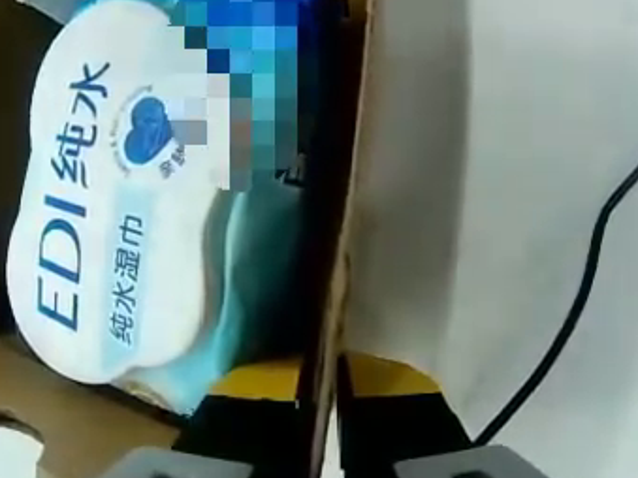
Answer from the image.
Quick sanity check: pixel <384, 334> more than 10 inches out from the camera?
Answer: No.
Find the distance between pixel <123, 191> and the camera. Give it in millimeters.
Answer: 86 millimeters or so.
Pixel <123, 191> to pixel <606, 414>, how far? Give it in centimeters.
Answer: About 19.6 centimeters.
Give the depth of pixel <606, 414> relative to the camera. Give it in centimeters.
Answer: Roughly 12.6 centimeters from the viewpoint.
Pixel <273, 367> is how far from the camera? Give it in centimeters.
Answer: Roughly 9.7 centimeters from the viewpoint.
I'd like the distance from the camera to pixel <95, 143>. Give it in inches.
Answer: Looks like 3.4 inches.
